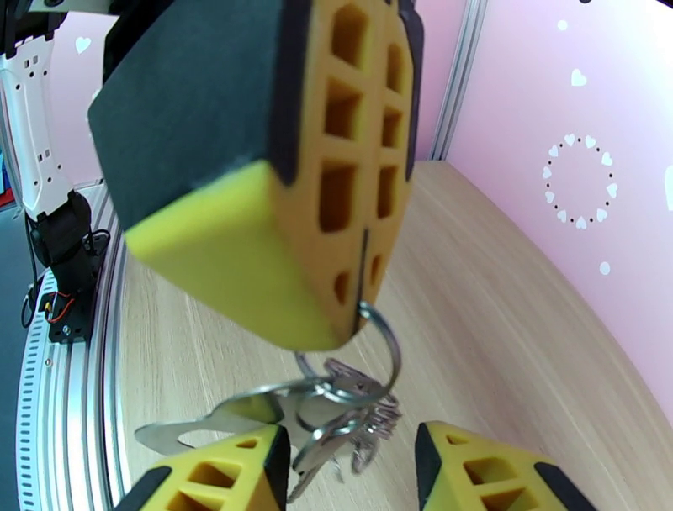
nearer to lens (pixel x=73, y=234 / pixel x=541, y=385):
pixel x=73, y=234
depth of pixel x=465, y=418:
0.34 m
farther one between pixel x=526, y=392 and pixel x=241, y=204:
pixel x=526, y=392
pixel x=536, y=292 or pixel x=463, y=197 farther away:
pixel x=463, y=197
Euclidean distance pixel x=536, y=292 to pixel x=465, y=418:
0.27 m
